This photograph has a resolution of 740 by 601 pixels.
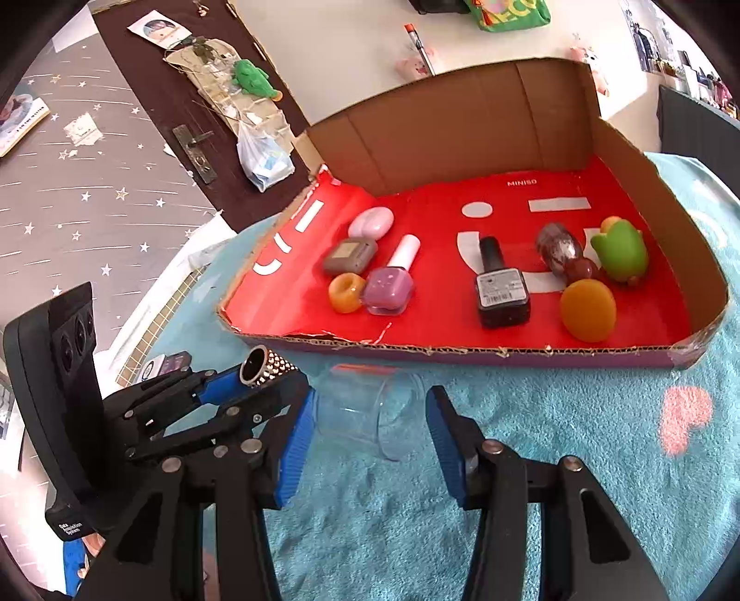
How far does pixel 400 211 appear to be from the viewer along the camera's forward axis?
1.044 ft

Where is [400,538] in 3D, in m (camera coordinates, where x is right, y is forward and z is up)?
(0.016, 0.117, -0.115)

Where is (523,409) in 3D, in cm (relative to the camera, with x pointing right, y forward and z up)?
(8.4, 13.5, -4.9)

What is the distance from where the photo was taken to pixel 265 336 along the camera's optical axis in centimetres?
21.0

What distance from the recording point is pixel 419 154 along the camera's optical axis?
11.93 inches

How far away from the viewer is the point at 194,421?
0.23 meters

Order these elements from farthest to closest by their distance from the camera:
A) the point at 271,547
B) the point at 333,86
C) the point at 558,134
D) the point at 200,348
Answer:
the point at 333,86
the point at 200,348
the point at 558,134
the point at 271,547

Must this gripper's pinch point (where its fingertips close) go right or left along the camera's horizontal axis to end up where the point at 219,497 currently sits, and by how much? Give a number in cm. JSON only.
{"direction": "left", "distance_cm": 3.9}

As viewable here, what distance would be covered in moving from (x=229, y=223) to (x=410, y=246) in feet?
2.91

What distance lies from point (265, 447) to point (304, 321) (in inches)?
7.60

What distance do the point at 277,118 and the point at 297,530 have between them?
138.8cm

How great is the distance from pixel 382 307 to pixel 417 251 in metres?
0.07

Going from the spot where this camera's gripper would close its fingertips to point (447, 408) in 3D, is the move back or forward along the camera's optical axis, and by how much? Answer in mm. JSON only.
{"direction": "back", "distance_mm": 32}

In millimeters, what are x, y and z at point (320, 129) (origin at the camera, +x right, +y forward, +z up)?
(-68, 312, 256)

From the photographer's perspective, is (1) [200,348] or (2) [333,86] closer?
(1) [200,348]

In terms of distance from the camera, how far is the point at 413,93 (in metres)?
0.24

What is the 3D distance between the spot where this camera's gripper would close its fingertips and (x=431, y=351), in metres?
0.04

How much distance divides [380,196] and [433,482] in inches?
14.07

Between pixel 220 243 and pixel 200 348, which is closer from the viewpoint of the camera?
pixel 200 348

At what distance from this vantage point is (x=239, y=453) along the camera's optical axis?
7.1cm

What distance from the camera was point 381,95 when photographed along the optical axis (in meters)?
0.25

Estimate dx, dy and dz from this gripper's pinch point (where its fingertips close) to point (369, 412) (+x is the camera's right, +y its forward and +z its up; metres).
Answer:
(-0.002, 0.007, -0.009)

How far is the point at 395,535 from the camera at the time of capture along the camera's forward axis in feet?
0.39

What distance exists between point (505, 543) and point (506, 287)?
150 millimetres

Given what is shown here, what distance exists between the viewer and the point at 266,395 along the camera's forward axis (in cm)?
13.6

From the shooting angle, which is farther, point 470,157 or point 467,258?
point 470,157

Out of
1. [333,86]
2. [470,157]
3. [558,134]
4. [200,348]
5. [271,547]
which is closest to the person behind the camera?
[271,547]
